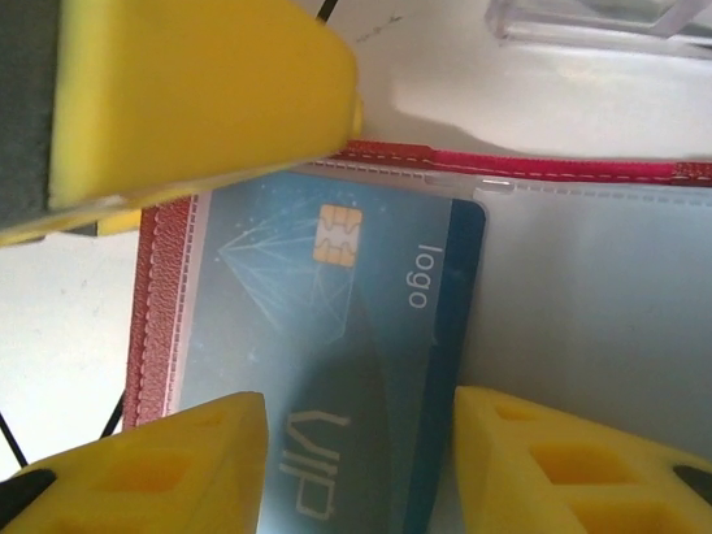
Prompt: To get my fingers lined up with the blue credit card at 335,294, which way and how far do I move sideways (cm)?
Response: left: 0.4

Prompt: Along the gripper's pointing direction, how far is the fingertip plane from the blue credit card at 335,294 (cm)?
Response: 1.3

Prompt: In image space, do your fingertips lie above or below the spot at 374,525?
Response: above

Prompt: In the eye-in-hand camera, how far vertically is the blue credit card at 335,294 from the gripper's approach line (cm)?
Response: up: 1.8

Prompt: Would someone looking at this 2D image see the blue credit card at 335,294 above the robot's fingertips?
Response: yes

